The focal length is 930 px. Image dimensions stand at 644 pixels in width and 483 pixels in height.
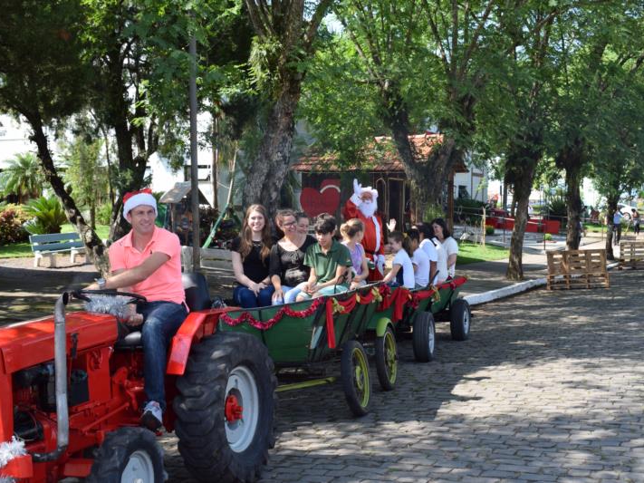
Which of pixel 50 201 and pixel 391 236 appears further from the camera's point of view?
pixel 50 201

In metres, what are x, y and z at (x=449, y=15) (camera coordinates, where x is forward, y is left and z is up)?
(20.99, -2.88, 5.09)

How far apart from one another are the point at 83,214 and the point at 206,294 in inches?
1435

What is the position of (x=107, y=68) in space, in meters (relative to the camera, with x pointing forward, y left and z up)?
(20.29, 4.71, 3.79)

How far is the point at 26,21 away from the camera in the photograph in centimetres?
1471

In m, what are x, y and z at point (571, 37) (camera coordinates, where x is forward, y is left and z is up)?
(21.58, -5.78, 4.73)

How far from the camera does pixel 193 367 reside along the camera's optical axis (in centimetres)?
582

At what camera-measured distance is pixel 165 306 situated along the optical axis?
19.7ft

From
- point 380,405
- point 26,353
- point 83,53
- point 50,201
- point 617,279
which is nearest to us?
point 26,353

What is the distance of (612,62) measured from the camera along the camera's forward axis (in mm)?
22298

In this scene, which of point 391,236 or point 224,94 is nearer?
point 391,236

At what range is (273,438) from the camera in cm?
657

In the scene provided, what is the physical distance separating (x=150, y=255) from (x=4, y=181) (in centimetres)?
4367

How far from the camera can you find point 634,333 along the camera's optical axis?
13.8m

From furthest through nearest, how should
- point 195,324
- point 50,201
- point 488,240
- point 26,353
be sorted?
point 488,240 > point 50,201 > point 195,324 > point 26,353

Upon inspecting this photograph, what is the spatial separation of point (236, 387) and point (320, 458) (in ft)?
3.50

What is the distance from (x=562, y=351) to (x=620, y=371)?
1.72 meters

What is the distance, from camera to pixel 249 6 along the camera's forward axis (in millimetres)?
14637

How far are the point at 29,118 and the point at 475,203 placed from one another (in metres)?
37.3

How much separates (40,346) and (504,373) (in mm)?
6726

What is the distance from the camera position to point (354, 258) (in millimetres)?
11193

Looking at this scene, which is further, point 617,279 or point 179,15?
point 617,279

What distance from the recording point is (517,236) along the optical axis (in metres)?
24.2
